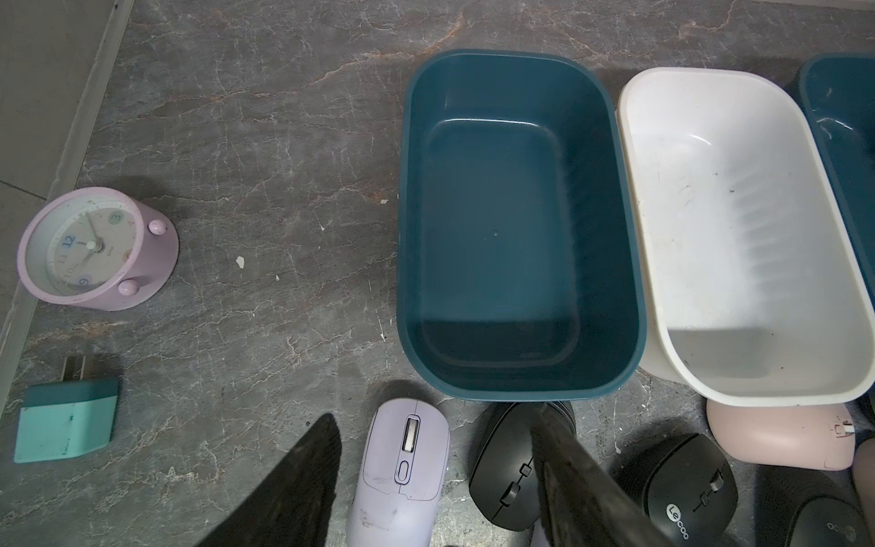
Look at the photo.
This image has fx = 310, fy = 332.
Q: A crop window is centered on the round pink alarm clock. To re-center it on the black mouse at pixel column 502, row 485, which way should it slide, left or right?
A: right
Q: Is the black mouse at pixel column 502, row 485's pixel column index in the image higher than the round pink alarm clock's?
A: yes
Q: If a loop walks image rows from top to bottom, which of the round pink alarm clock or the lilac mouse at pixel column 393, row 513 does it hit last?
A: the lilac mouse
